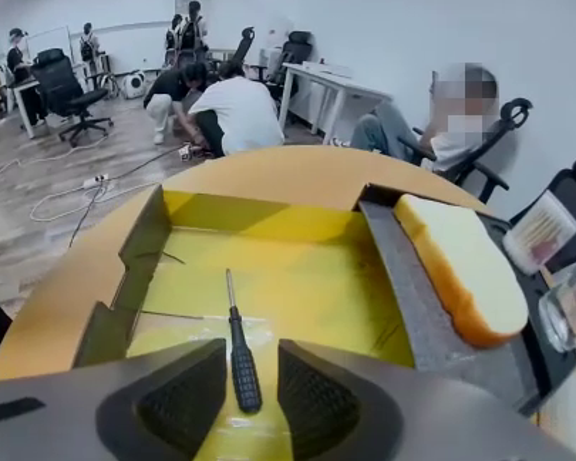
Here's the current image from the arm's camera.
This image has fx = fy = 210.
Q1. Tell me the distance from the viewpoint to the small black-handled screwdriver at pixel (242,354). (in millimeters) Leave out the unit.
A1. 132

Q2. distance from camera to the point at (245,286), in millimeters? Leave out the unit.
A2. 181

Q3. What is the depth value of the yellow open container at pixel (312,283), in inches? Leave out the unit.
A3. 7.8

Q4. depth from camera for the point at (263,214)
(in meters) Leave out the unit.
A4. 0.204

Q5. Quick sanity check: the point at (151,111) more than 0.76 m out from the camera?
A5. yep

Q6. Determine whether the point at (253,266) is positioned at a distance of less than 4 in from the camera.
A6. nope

